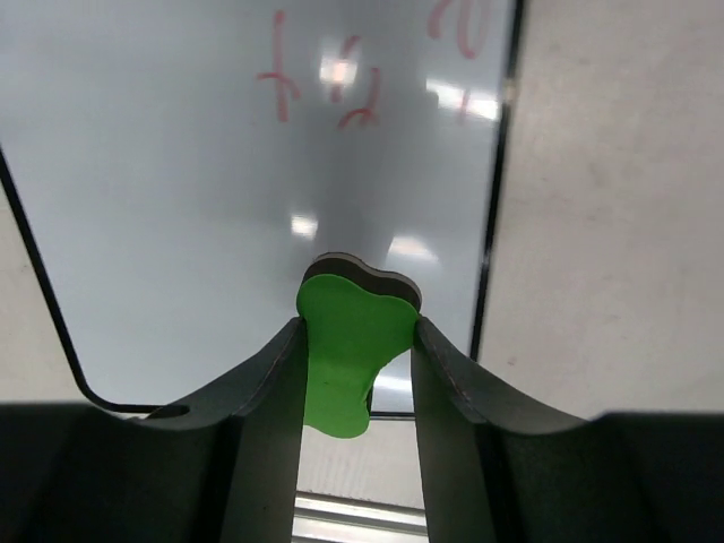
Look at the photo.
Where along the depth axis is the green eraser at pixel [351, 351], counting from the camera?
15.4 cm
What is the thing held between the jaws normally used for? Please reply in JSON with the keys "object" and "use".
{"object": "green eraser", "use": "wiping marker writing off a whiteboard"}
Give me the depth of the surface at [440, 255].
19.5 cm
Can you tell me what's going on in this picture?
A gripper with two dark jaws is holding a green, curvy-edged eraser with a dark pad over a whiteboard that has red marks written on it.
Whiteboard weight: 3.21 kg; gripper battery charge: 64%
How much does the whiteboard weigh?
3.21 kg
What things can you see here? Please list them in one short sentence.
I can see a green eraser, two dark gripper jaws, a black-edged whiteboard with red writing, a pale speckled surface and a shiny metallic strip.
